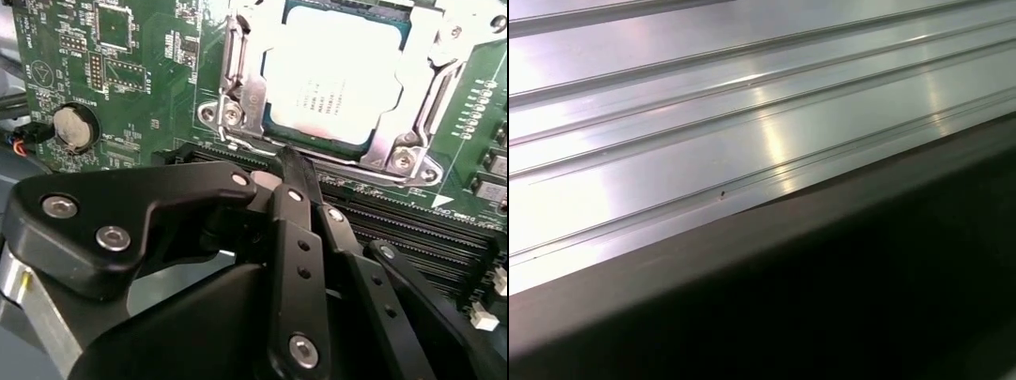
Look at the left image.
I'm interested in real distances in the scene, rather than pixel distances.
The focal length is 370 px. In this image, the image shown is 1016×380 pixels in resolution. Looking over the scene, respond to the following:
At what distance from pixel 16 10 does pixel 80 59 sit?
0.035m

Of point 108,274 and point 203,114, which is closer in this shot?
point 108,274

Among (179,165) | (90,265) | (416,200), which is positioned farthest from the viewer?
(416,200)

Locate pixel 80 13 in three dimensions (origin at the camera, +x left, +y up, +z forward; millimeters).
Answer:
(73, 75, 159)

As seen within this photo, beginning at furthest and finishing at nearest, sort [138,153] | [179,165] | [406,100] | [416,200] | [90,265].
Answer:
[138,153] > [416,200] > [406,100] > [179,165] > [90,265]

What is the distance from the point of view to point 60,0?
0.522 feet

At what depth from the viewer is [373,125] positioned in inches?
5.41

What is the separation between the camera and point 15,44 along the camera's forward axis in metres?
0.196

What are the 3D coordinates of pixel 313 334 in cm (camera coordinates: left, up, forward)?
(-1.1, -2.7, 6.8)

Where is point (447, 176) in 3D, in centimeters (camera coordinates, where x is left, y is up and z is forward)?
(-7.7, 0.5, 14.4)

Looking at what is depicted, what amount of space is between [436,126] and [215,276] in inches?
3.94

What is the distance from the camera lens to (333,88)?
13.4 cm

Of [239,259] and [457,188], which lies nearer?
[239,259]

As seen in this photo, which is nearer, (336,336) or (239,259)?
(336,336)

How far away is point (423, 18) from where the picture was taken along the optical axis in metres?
0.117

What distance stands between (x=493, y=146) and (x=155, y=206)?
122 millimetres

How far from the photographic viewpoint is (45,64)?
0.580ft

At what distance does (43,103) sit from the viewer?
0.616ft

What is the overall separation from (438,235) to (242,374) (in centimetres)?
12.1

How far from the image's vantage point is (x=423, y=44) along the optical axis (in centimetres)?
12.1

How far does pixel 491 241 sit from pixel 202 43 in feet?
0.464

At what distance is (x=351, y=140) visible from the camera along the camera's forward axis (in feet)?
0.466

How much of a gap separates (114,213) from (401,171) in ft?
0.360
